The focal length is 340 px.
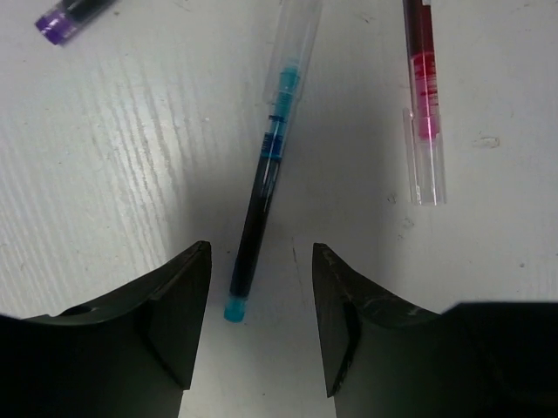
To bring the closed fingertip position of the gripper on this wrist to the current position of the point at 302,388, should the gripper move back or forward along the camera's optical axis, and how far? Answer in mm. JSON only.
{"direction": "forward", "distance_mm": 25}

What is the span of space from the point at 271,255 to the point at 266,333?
40mm

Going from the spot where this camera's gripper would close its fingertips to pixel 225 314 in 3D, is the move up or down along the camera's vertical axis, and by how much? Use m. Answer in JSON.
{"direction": "down", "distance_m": 0.031}

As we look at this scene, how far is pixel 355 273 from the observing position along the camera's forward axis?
104 mm

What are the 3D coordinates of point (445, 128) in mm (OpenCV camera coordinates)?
(79, -38, 155)

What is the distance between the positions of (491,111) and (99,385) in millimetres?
180

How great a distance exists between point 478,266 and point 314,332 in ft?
0.292

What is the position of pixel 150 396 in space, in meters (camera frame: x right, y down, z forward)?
(-0.029, 0.044, 0.080)

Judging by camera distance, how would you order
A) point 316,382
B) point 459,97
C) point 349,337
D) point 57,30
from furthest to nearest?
point 316,382 → point 459,97 → point 57,30 → point 349,337

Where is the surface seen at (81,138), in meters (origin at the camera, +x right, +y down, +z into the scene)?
(-0.078, -0.031, 0.139)

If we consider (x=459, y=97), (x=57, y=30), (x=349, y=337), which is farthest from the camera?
(x=459, y=97)

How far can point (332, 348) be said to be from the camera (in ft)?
0.306

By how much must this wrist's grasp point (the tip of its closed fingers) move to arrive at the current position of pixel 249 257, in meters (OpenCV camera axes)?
(-0.005, 0.003, 0.004)

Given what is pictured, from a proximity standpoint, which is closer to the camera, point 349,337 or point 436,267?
point 349,337

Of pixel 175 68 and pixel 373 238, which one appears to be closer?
pixel 175 68

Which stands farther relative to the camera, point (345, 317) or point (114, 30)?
point (114, 30)

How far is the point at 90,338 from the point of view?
5.4 cm

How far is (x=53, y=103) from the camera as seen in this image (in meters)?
0.136

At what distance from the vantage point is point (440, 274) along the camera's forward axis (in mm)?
170

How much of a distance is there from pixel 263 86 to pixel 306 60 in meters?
0.021

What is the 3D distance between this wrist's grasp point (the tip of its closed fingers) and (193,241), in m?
0.030

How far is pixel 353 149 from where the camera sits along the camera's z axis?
0.152 metres

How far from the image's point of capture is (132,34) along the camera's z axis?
13.4cm

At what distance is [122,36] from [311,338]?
158 mm

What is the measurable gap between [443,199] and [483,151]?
0.029 metres

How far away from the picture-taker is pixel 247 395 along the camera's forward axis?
17.2 cm

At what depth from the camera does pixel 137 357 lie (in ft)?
0.236
